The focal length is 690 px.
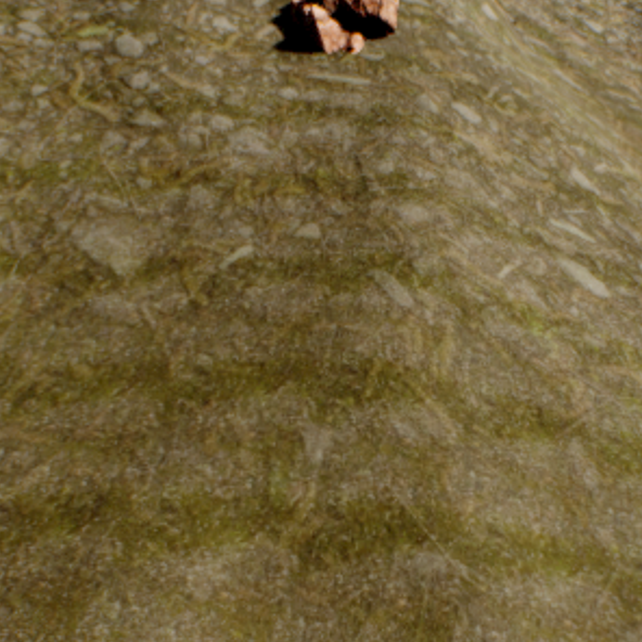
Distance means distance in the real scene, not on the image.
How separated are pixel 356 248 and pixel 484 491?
22.2ft

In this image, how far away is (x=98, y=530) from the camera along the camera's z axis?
12249 mm

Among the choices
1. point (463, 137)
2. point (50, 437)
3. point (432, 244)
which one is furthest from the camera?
point (463, 137)

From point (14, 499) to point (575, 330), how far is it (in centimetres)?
1281

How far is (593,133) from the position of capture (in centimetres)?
2466

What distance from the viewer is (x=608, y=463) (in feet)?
46.2

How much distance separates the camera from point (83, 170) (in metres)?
19.4

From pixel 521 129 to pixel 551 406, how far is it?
427 inches

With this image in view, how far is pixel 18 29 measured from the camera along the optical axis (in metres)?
23.3

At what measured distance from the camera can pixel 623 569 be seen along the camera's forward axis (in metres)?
12.2

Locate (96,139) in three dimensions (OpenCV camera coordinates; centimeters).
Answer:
(-573, -449, 2026)

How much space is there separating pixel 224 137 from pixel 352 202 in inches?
173

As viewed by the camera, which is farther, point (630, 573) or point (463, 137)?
point (463, 137)

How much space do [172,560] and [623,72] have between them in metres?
30.9

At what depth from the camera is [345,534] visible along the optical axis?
12.1 metres

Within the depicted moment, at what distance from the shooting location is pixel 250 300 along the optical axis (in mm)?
16068

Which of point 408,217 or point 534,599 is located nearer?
point 534,599

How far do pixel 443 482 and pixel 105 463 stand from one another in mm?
6392

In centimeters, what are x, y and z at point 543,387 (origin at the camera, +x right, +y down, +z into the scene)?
(502, 151, 1511)

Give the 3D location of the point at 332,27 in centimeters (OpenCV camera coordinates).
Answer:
(55, -867, 2325)

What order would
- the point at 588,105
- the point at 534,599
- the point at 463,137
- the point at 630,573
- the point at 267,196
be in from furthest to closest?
the point at 588,105 → the point at 463,137 → the point at 267,196 → the point at 630,573 → the point at 534,599

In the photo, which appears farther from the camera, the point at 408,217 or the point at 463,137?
the point at 463,137

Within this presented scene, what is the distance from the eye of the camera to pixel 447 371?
578 inches
